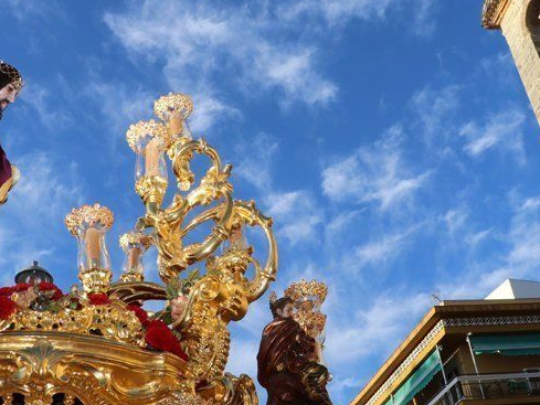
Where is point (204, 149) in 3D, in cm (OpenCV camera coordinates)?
(-59, -48, 696)

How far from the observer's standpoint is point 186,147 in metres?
6.94

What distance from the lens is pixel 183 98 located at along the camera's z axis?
742 cm

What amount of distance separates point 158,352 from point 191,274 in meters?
1.21

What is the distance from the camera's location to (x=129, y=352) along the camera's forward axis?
4.62 m

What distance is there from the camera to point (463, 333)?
26995mm

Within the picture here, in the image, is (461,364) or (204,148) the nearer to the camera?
(204,148)

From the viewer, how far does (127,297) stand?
626 cm

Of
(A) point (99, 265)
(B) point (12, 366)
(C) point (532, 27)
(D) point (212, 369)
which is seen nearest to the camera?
(B) point (12, 366)

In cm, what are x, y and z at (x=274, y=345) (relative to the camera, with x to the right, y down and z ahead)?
(3, 105, 571)

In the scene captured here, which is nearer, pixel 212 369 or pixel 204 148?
pixel 212 369

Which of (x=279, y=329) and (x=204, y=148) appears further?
(x=204, y=148)

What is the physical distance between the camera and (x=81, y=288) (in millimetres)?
5606

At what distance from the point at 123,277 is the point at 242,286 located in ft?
3.98

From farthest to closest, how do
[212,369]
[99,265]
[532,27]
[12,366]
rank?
[532,27] > [99,265] > [212,369] > [12,366]

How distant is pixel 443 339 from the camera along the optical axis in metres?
27.2

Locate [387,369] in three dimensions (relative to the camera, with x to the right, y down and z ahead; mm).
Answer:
(4666, 6633, 31085)

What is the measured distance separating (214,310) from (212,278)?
0.23 metres

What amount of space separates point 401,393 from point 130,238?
25.3 m

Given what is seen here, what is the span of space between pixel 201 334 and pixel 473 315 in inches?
921

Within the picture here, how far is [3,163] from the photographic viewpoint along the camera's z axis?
22.3ft

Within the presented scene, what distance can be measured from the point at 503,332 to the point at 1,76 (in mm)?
23170

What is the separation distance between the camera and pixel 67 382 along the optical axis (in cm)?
446
